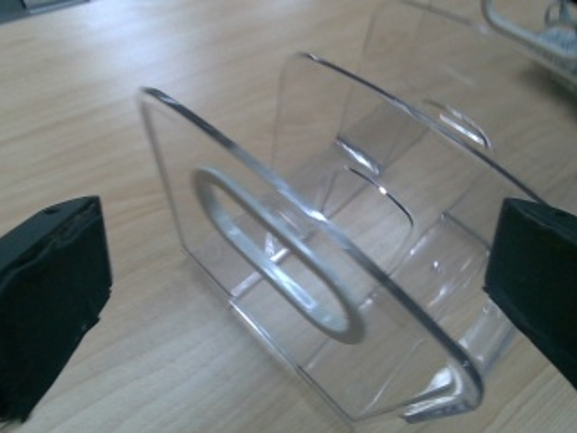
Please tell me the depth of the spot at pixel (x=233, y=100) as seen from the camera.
34.0 centimeters
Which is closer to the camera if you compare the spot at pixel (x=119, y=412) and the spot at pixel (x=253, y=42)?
The spot at pixel (x=119, y=412)
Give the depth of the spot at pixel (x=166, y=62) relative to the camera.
36.1 centimeters
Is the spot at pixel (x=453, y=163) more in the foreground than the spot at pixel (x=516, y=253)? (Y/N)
N
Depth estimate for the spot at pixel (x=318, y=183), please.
29.9 centimeters
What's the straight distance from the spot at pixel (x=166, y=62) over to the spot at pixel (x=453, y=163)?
27.0 centimeters
